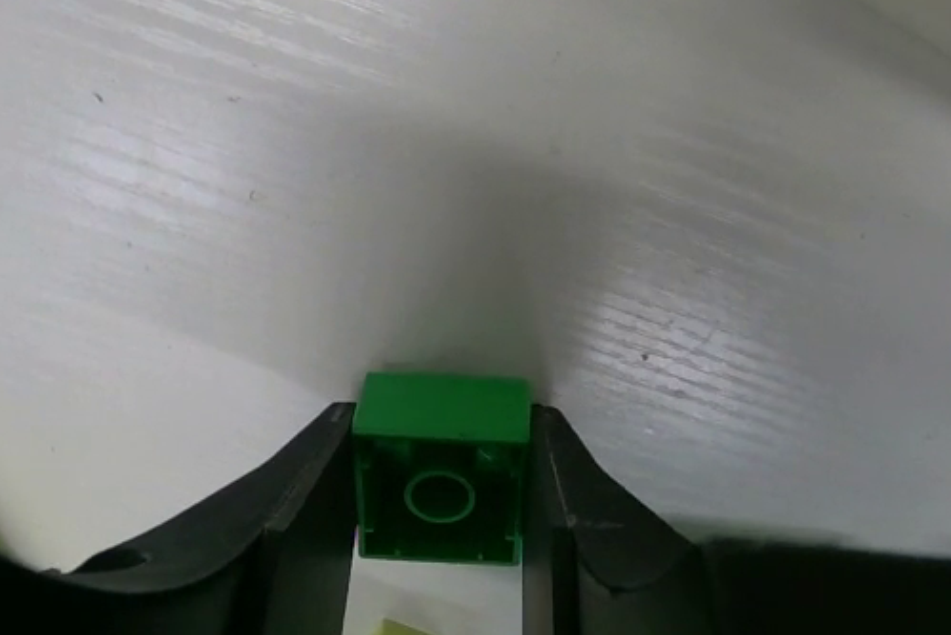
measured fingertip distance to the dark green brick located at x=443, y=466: 0.012 meters
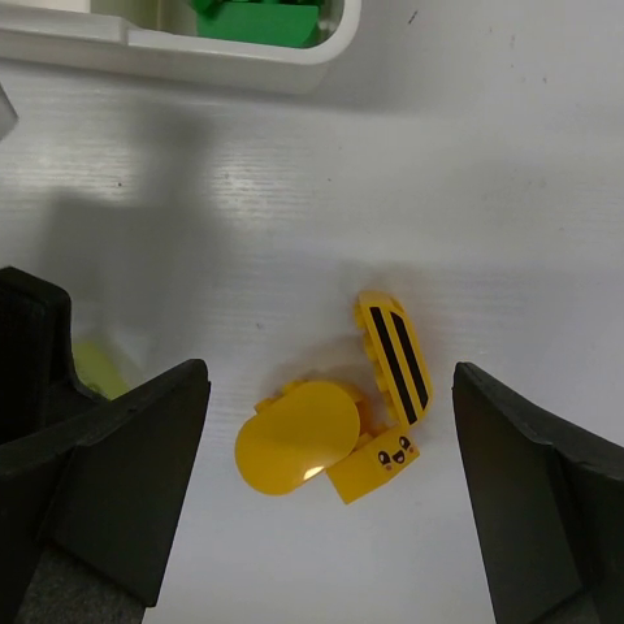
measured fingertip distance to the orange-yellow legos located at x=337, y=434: 0.088 meters
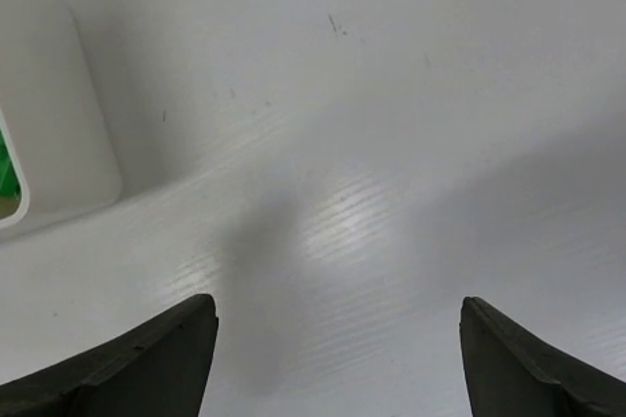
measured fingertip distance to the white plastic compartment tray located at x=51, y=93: 0.227 meters
